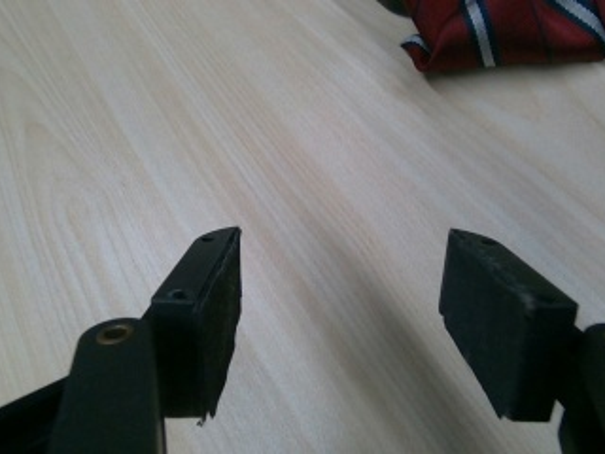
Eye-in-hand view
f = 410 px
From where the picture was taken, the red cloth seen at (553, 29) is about 14 centimetres away.
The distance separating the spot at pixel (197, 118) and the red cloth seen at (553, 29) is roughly 14 centimetres.
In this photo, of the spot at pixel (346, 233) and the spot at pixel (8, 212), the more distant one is the spot at pixel (8, 212).
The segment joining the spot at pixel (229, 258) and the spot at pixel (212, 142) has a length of 10 centimetres.
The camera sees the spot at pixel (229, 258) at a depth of 9 centimetres.
